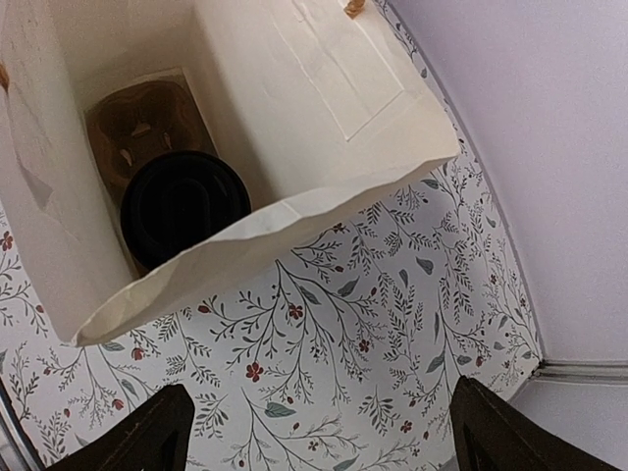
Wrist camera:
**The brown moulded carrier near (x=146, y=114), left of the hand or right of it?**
The brown moulded carrier near (x=146, y=114)? left.

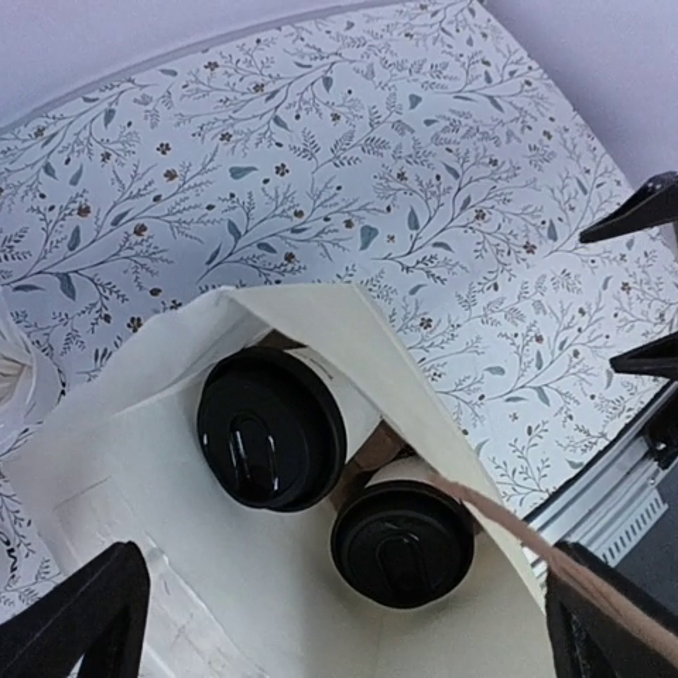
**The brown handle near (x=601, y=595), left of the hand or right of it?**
The brown handle near (x=601, y=595)? right.

